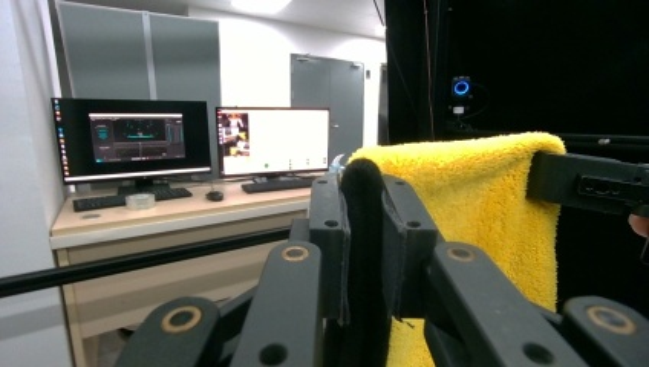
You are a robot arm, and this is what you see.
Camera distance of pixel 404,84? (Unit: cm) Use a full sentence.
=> From the viewpoint of this photo, pixel 404,84 is 135.3 cm away.
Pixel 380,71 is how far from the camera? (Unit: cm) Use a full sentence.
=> Along the camera's viewing axis, pixel 380,71 is 536.0 cm out.
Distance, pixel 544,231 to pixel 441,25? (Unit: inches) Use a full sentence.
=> The 3D distance between pixel 544,231 and pixel 441,25 comes to 54.3 in.
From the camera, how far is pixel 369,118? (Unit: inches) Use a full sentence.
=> In this image, the depth of pixel 369,118 is roughly 213.0 in.
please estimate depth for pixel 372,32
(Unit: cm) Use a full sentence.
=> Pixel 372,32 sits 492.2 cm from the camera.
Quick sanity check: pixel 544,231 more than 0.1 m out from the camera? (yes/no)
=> yes
